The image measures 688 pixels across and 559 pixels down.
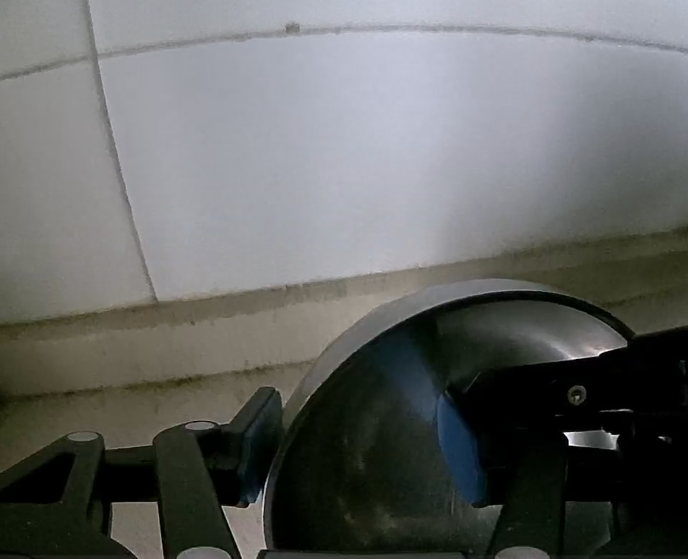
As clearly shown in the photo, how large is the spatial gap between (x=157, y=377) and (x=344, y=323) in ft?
0.322

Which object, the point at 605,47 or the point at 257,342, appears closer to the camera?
the point at 605,47

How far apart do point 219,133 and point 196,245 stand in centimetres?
5.5

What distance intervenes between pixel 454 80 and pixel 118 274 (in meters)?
0.165

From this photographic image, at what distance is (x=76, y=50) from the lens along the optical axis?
0.508 feet

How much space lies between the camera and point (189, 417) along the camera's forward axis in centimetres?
25.0

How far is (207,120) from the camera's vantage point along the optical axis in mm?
187

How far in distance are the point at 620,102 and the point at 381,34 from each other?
0.402ft

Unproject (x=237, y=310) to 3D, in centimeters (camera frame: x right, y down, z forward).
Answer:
(-4.9, 1.5, 24.6)

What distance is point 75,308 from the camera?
234 millimetres

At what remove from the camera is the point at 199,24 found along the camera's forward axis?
161mm

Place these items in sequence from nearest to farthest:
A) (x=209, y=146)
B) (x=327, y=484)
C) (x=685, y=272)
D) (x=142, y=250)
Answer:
(x=327, y=484) < (x=209, y=146) < (x=142, y=250) < (x=685, y=272)

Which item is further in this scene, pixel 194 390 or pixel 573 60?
pixel 194 390

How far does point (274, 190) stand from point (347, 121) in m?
0.041

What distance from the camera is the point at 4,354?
0.226 metres

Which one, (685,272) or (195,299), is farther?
(685,272)

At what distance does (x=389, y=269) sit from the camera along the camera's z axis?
0.264 m

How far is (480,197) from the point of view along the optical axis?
24.3 centimetres

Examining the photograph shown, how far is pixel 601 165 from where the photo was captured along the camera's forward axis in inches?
9.62

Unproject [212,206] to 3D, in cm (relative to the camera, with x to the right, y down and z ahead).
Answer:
(-5.4, -2.9, 21.5)

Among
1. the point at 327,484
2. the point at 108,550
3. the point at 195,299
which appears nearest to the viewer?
the point at 108,550

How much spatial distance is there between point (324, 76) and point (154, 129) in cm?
6.5

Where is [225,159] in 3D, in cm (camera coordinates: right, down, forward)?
(-4.6, -4.6, 20.1)
